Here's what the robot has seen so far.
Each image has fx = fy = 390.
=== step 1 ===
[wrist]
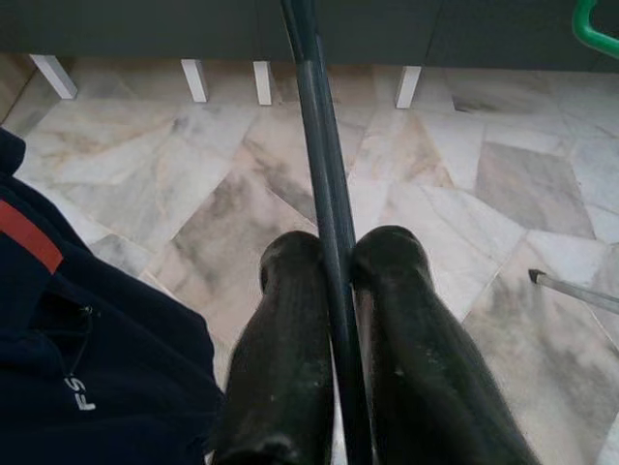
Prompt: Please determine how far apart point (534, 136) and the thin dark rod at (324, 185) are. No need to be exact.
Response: 1.18 m

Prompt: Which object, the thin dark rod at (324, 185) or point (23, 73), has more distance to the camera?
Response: point (23, 73)

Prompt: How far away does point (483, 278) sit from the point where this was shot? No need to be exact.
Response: 0.86 m

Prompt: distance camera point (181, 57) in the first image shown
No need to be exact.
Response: 0.89 m

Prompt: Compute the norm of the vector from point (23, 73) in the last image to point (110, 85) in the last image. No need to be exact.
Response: 0.26 m

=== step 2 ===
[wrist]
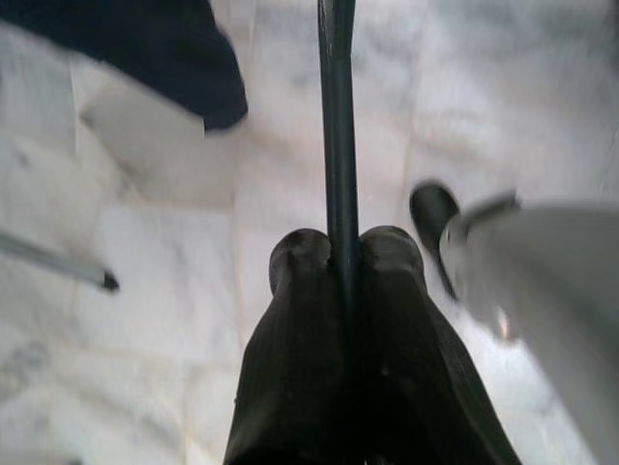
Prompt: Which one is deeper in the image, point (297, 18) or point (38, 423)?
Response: point (38, 423)

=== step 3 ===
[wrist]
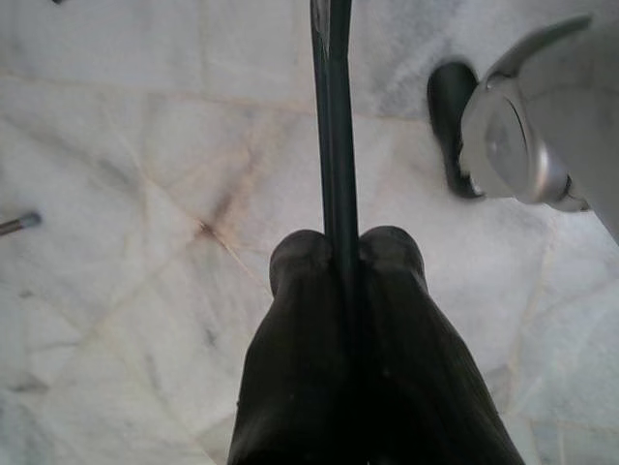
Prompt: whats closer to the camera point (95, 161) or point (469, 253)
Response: point (469, 253)

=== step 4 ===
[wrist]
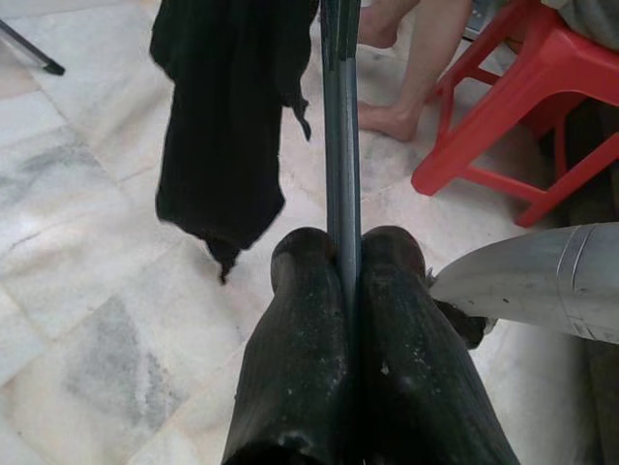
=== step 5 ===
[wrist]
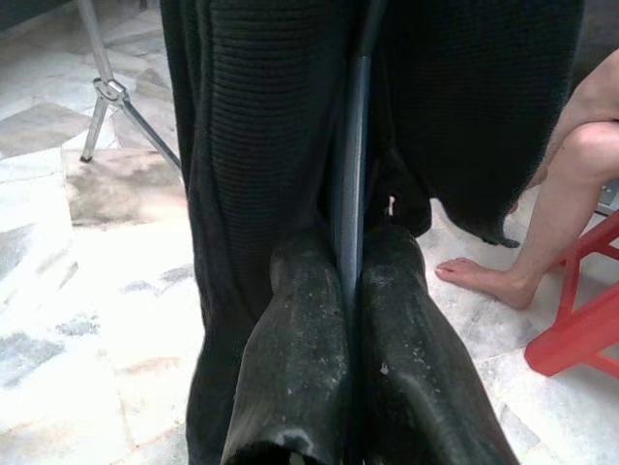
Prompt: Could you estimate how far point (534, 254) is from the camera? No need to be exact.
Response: 0.84 m

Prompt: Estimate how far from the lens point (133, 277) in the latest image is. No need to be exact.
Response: 0.93 m

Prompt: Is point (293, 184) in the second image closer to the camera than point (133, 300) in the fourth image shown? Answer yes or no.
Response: yes

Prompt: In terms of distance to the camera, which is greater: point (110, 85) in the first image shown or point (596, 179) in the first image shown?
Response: point (110, 85) in the first image shown

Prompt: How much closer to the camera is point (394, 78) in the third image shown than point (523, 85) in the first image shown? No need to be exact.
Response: 0.61 m

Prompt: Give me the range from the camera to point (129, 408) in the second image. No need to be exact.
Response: 0.78 m

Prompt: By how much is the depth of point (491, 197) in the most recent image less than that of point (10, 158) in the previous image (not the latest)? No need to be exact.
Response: 0.69 m

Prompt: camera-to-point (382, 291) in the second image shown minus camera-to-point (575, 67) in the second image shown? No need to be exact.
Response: -0.47 m

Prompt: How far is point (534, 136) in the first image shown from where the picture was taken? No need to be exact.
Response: 1.06 m

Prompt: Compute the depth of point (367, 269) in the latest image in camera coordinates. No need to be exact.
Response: 0.07 m

